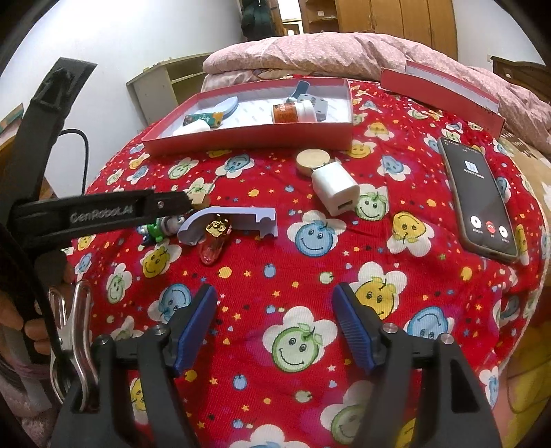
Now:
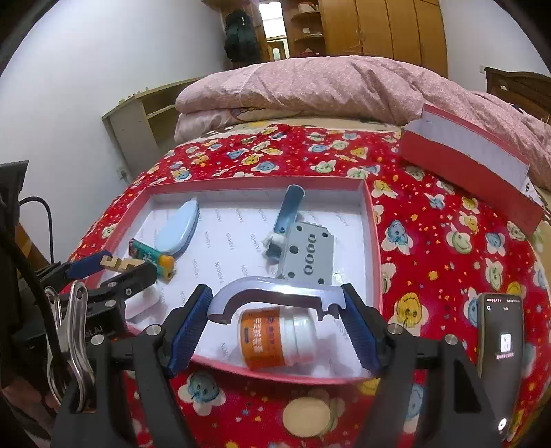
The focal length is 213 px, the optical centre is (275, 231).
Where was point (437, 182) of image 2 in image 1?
[409, 99]
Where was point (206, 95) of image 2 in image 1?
[232, 58]
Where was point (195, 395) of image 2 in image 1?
[229, 169]
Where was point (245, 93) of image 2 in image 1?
[265, 57]
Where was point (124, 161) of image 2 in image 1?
[145, 122]
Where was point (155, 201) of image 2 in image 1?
[201, 105]
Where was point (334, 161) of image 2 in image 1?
hidden
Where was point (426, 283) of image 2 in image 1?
[391, 123]
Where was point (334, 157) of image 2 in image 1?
hidden
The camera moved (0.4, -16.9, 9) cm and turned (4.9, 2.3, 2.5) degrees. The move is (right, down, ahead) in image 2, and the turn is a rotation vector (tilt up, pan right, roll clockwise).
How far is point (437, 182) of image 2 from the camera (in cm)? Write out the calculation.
Match in image 1: (409, 99)
Lens distortion: too large to triangulate
Depth ≈ 23.2 cm
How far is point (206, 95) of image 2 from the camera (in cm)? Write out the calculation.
Match in image 1: (232, 58)
Lens distortion: too large to triangulate
Depth ≈ 60.5 cm
